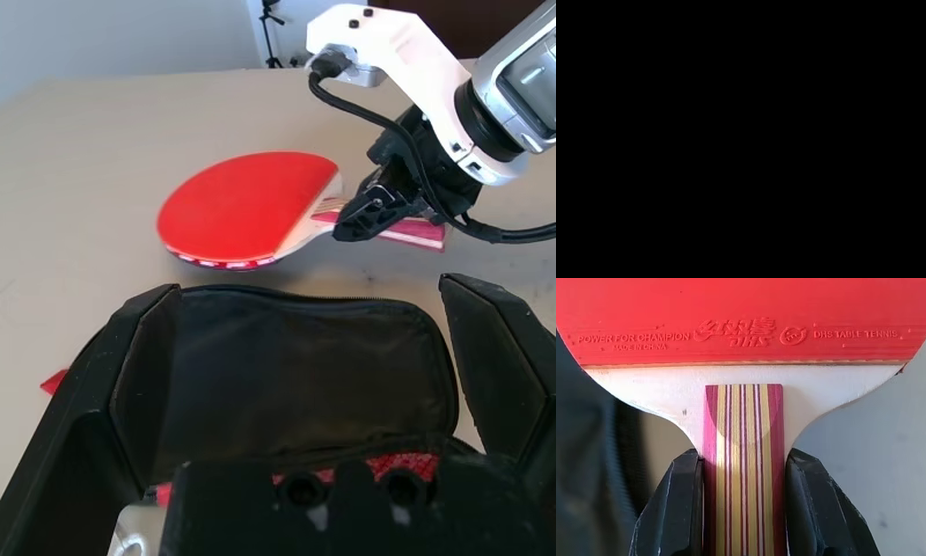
The depth gap between the point at (712,366) and the farther point at (617,484) is 4.3 cm.
The depth at the ping-pong paddle at pixel (746,299) is 12.4 cm.
The point at (754,473) and the ping-pong paddle at pixel (746,299) sit about 6.0 cm from each other.
The z-distance from the camera to the point at (915,533) is 16.1 cm.
In the depth comparison of the point at (606,488) and the point at (883,316), the closer one is the point at (883,316).
Judging by eye, the point at (754,473) is 10.9 cm from the camera.
A string stretched from the point at (617,484) to the point at (712,366) would measure 8.3 cm.
The distance between the lens and the point at (677,303) is 12.4 cm.
